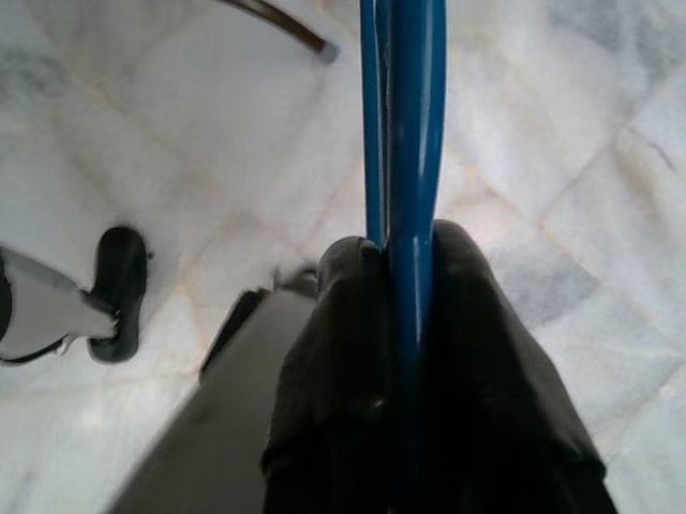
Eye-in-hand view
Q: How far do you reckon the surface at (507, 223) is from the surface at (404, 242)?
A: Approximately 60.8 cm
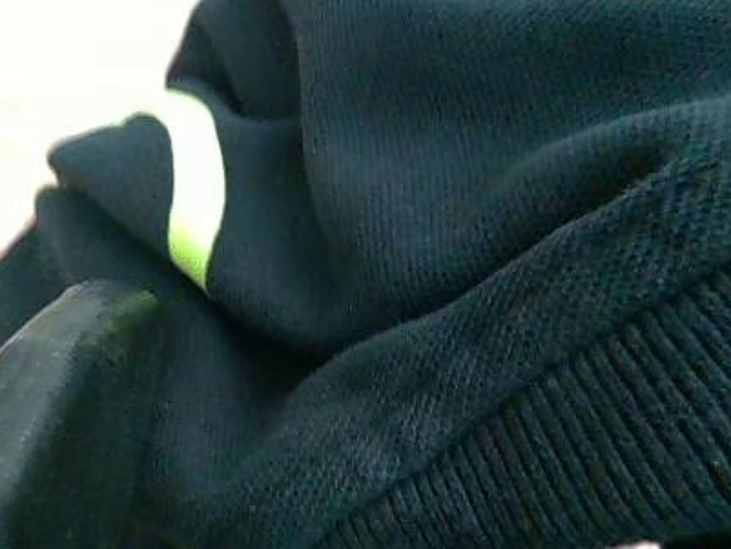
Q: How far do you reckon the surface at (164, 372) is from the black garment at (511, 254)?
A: Approximately 4.7 cm
